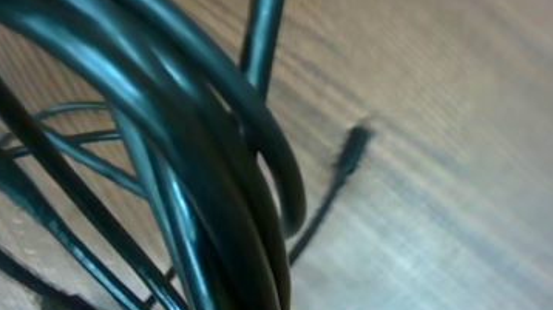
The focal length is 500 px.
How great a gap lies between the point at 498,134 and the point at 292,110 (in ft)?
0.39

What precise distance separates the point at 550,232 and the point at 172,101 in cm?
26.8

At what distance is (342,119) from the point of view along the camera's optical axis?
0.30m

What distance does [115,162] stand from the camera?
0.969ft

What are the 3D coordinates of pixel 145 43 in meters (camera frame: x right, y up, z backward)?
(-0.016, 0.014, -0.063)

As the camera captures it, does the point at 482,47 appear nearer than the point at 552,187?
No

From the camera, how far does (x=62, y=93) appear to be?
0.31 metres

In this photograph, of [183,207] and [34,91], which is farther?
[34,91]

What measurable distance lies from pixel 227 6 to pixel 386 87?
0.11m

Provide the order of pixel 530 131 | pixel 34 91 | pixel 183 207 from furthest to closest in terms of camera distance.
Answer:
pixel 34 91 > pixel 530 131 > pixel 183 207

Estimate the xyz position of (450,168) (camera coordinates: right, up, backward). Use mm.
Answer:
(98, -8, -285)

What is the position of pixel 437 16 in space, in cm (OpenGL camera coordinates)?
(10.1, 8.7, -31.5)

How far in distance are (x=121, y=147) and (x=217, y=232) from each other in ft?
0.81

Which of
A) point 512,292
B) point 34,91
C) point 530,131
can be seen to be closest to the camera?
point 512,292

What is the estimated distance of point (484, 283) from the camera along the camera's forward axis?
265 mm

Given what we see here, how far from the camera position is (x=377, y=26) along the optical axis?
1.034 ft

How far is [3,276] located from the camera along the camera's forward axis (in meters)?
0.28

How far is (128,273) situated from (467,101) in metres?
0.22

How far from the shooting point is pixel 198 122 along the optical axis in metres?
0.07

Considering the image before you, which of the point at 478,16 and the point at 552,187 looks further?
the point at 478,16

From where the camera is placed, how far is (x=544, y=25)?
1.017 ft

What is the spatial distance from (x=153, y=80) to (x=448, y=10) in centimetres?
29.4

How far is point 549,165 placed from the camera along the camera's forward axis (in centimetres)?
28.3
